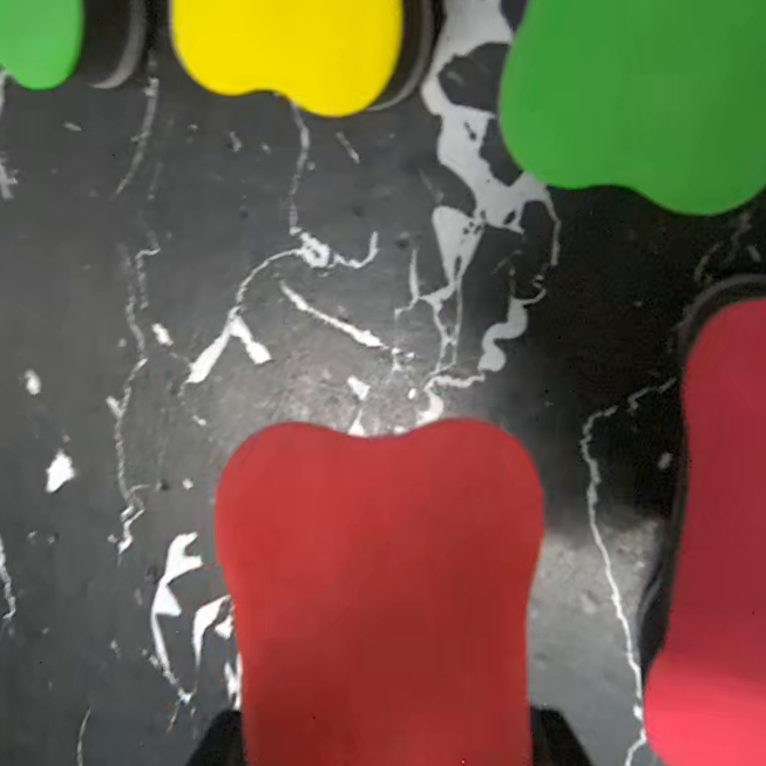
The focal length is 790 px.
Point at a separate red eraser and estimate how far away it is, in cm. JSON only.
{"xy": [375, 541], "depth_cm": 8.2}
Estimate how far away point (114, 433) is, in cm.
17.2
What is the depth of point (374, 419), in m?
0.151
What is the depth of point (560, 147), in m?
0.111
